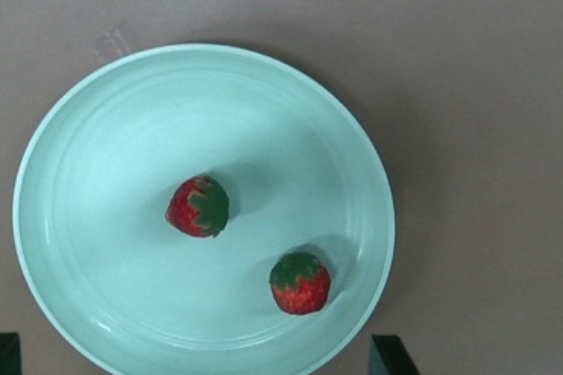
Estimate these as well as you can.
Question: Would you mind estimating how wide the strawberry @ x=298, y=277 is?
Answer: roughly 0.031 meters

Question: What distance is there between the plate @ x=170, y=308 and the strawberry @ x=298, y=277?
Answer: roughly 0.080 meters

